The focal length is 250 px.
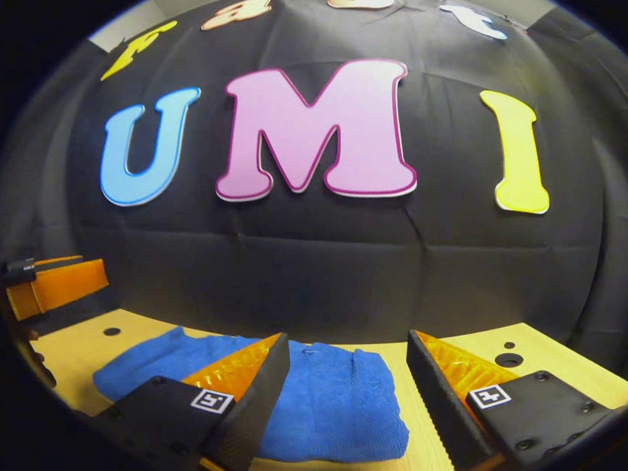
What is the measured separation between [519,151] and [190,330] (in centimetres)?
83.9

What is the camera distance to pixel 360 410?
0.210 m

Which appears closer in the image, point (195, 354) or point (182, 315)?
point (195, 354)

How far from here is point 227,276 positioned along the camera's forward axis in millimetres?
423

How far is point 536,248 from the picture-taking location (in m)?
0.349

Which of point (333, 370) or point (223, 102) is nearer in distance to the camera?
point (333, 370)

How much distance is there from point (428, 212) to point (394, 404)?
337 mm

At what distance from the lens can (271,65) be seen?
37.2 centimetres

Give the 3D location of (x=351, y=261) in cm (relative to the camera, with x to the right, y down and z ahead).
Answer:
(6.2, 4.8, 39.2)

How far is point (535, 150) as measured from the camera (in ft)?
1.075

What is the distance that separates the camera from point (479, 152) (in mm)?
346

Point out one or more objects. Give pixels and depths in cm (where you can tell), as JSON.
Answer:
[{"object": "wooden table", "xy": [557, 359]}, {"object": "blue garment", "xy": [327, 404], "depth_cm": 22.9}]

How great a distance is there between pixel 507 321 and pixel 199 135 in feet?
2.595

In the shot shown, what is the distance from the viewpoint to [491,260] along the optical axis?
0.364m

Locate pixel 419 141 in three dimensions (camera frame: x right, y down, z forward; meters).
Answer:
(0.175, -0.185, 0.356)

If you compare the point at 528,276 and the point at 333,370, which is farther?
the point at 528,276

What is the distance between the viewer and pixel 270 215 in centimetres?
39.8

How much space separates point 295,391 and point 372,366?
124 mm
